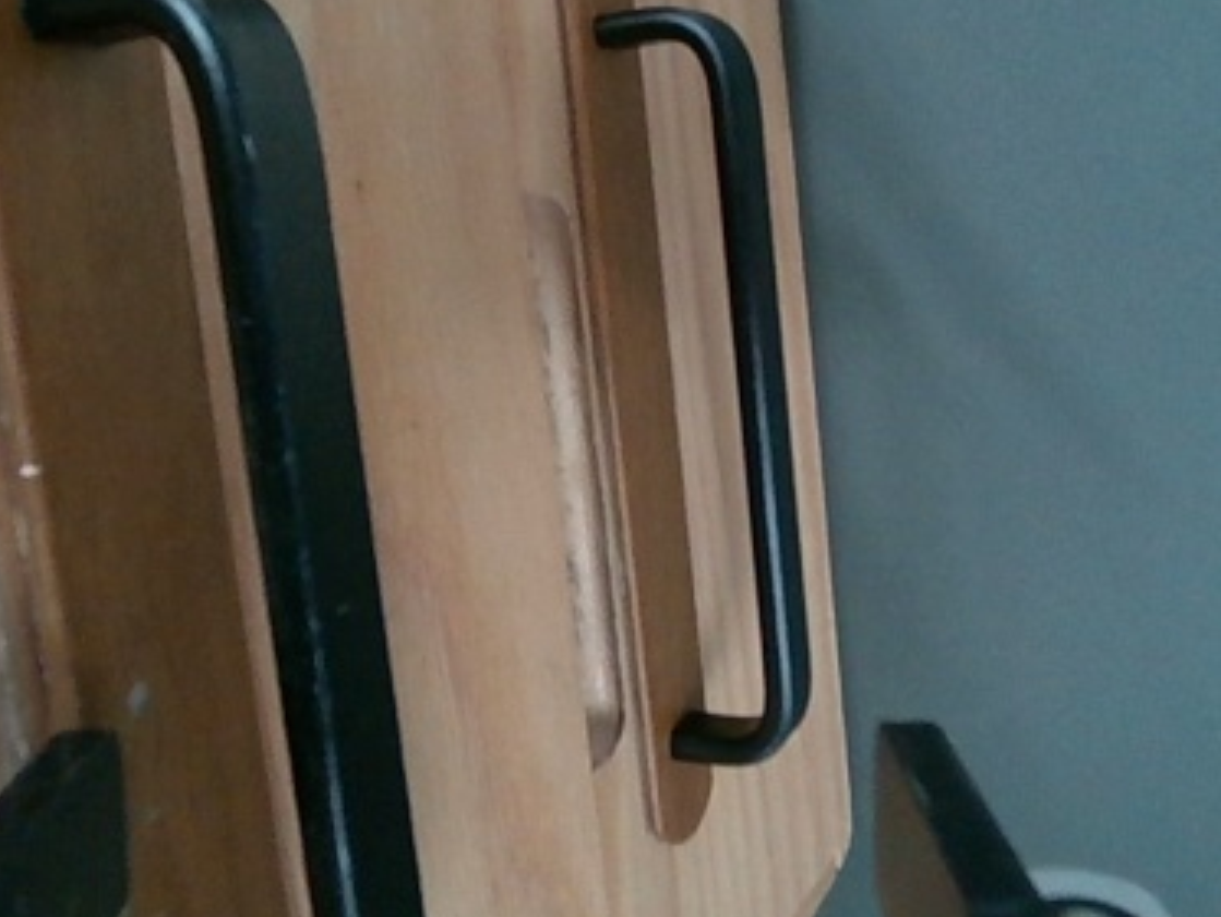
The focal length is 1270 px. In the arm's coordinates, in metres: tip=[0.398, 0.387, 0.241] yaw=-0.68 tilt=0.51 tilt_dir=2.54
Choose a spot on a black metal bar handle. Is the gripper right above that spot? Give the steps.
Black metal bar handle: at (708, 738)
Spot straight below the gripper: (489, 746)
Gap right in the image ≈ -0.025 m, ignoring height (the point only appears right of the landing spot because of the viewpoint)
Gap up in the image ≈ -0.065 m
Image right, in the arm's axes = (cos(yaw), sin(yaw)) = (cos(-0.68), sin(-0.68)) = (0.778, -0.629)
Image up, in the arm's axes = (-sin(yaw), cos(yaw)) = (0.629, 0.778)
Move = gap right * image right + gap up * image up = -0.025 * (0.778, -0.629) + (-0.065) * (0.629, 0.778) = (-0.060, -0.035) m
Target = tip + move = (0.398, 0.387) + (-0.060, -0.035) = (0.338, 0.352) m
Length of the move = sqrt((-0.060)^2 + (-0.035)^2) = 0.069 m
Lined up (within 0.02 m)? 0.069 >= 0.02, so no
